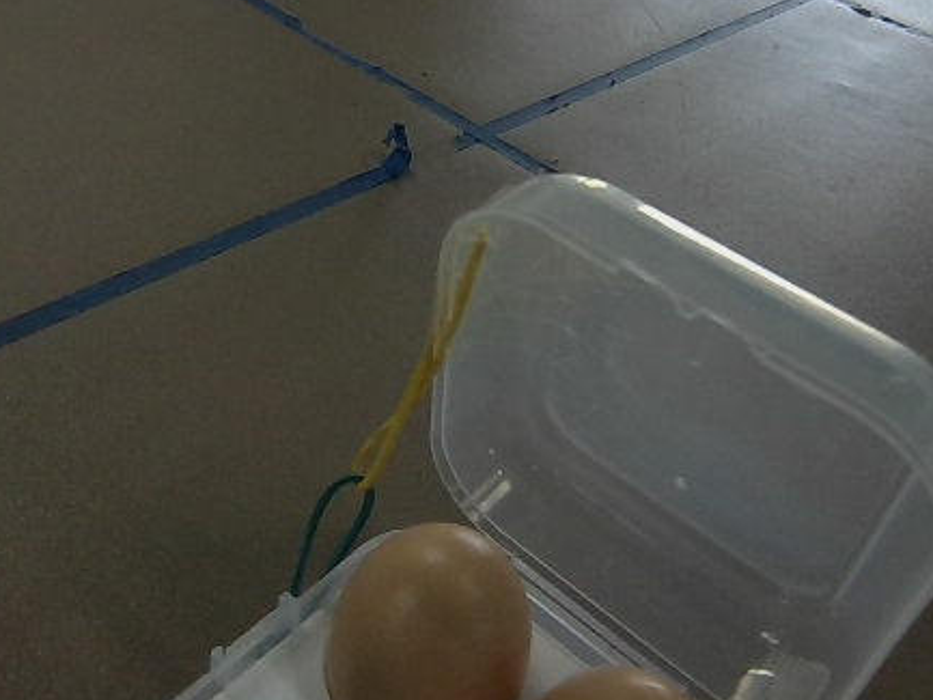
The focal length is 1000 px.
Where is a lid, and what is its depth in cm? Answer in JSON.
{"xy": [703, 455], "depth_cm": 20.8}
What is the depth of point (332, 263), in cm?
38.0
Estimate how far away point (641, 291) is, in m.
0.19
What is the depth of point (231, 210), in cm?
39.6
